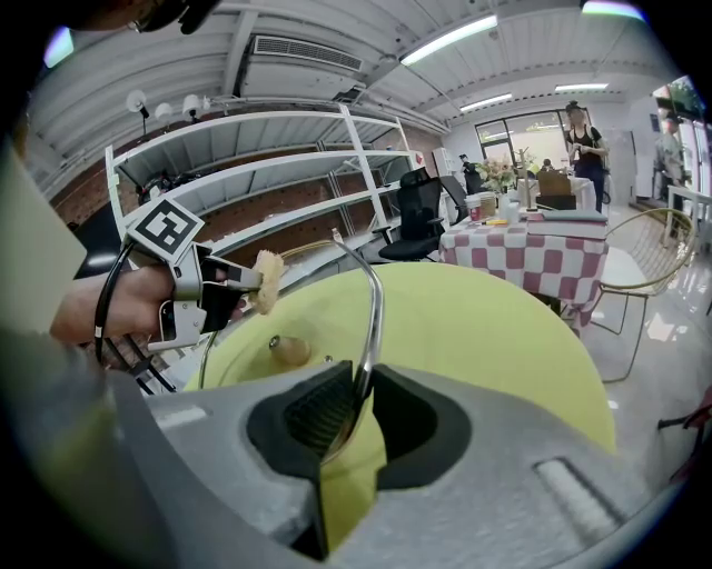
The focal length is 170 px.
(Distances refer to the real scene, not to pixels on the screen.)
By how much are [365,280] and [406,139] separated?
4.197m

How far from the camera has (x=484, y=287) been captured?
0.721 feet

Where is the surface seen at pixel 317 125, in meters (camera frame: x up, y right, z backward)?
(1.519, -0.444, -1.319)

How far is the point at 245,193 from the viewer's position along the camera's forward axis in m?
1.334

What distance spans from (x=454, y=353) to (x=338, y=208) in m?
2.174

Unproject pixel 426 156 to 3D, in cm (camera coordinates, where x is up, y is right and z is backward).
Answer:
(309.9, 167.2, -363.5)

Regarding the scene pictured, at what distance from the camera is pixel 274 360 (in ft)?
0.738

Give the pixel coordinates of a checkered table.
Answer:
(533, 260)

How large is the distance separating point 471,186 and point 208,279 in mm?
3312

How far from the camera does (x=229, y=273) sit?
0.614 feet

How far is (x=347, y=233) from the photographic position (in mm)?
2196

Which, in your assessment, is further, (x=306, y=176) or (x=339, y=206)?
(x=339, y=206)

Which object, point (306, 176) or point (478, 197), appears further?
point (306, 176)

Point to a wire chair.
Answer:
(652, 271)

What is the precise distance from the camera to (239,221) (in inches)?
54.73

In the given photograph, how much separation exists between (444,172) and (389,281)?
4.971 meters

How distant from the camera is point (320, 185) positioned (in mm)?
1912

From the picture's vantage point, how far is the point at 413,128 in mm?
3245

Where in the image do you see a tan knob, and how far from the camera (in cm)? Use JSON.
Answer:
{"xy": [290, 352], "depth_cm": 19.7}
